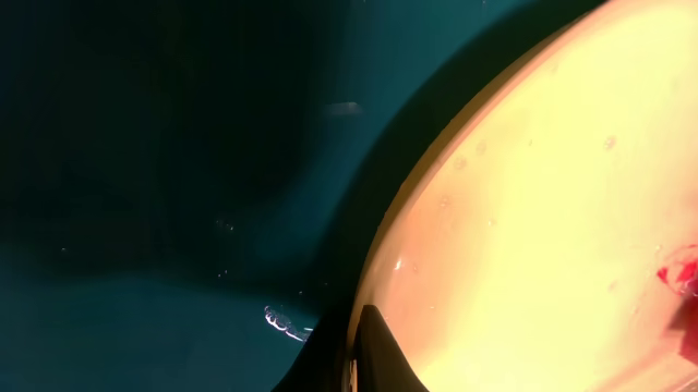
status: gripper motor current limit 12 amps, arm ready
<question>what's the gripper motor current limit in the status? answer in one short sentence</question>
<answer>the gripper motor current limit is 12 amps.</answer>
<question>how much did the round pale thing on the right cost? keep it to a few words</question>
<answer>can't tell from a photo</answer>
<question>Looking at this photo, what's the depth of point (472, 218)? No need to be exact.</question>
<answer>Approx. 4 inches.</answer>
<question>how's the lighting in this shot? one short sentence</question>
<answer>it's uneven, with a bright right side and deep shadows on the left.</answer>
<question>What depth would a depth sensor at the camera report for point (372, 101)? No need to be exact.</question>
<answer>Approx. 3 inches.</answer>
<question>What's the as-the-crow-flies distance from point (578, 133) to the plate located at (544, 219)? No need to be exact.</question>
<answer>Approx. 1 inch.</answer>
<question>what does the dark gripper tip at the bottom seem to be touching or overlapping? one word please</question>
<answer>plate</answer>
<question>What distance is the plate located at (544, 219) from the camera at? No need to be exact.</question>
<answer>Approx. 4 inches.</answer>
